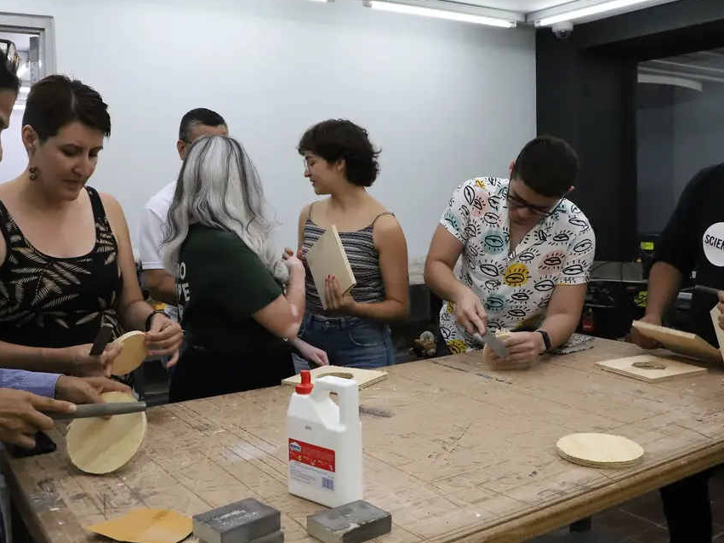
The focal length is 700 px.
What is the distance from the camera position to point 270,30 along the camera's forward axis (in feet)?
15.9

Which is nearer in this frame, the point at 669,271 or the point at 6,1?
the point at 669,271

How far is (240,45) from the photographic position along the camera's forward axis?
473 cm

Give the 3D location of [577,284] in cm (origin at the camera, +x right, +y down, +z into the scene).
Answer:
(69, 4, 230)

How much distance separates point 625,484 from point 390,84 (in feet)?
14.8

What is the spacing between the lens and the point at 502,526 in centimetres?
117

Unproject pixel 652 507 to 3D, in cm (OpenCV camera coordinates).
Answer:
(139, 113, 351)

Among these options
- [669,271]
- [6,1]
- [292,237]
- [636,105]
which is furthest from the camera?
[636,105]

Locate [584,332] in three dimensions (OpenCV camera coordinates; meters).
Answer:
(1.66, 0.45, 5.37)

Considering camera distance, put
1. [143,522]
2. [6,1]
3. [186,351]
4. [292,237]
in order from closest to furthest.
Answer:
1. [143,522]
2. [186,351]
3. [6,1]
4. [292,237]

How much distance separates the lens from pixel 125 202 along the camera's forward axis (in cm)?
438

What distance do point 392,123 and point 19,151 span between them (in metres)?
2.78

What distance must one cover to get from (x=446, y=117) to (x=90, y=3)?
292 centimetres

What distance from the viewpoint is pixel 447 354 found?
8.75ft

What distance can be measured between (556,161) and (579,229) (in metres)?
0.29

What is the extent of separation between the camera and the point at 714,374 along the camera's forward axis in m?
2.12

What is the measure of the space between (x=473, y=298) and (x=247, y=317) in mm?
755

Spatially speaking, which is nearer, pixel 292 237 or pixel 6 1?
pixel 6 1

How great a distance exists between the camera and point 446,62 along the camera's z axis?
579cm

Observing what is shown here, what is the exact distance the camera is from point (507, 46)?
20.2 ft

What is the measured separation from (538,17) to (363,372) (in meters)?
4.64

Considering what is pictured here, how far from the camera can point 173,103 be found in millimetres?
4494

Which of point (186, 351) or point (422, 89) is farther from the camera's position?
point (422, 89)
